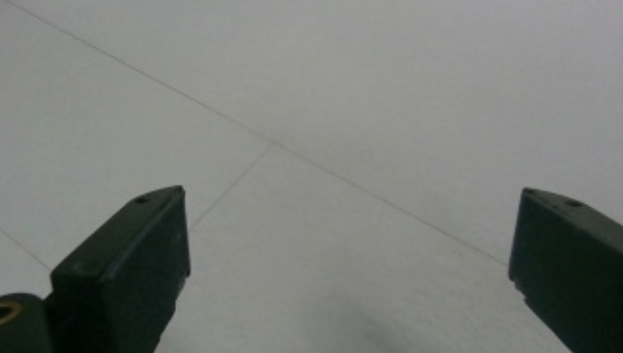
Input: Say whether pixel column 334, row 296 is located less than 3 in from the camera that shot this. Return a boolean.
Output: false
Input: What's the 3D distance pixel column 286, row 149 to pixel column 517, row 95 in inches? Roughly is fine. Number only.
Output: 5
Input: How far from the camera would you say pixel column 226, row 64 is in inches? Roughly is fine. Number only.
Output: 8
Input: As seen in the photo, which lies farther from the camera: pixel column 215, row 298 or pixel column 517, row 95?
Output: pixel column 517, row 95
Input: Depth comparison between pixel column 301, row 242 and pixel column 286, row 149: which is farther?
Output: pixel column 286, row 149
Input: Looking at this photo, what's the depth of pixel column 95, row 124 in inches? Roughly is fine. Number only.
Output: 7
